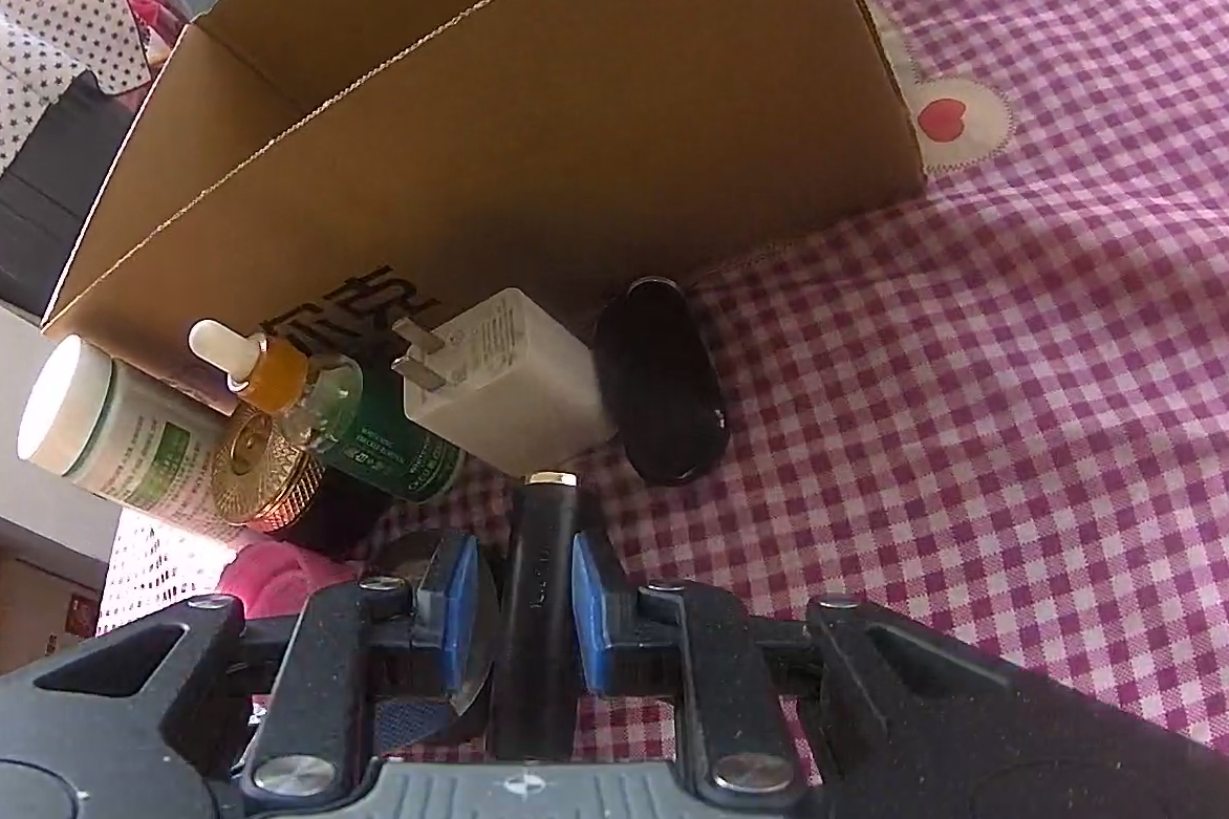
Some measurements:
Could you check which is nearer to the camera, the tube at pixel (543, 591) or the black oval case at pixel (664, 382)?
the tube

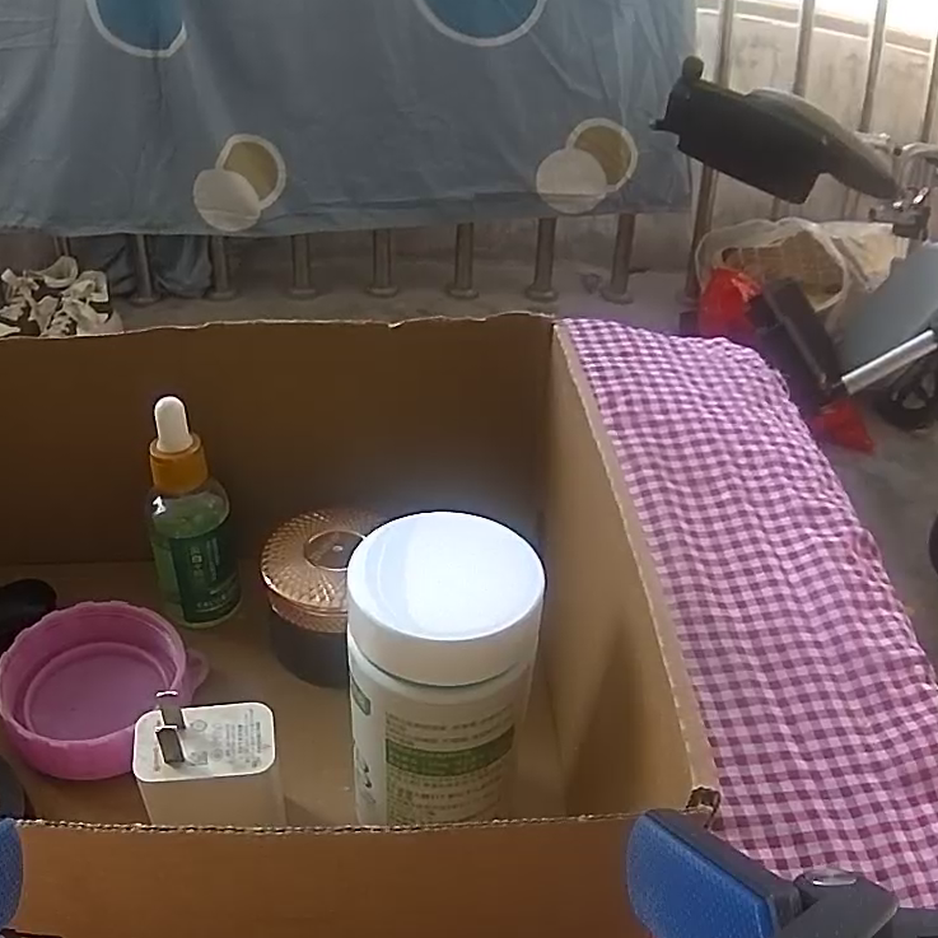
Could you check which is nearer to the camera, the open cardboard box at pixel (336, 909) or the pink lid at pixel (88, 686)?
the open cardboard box

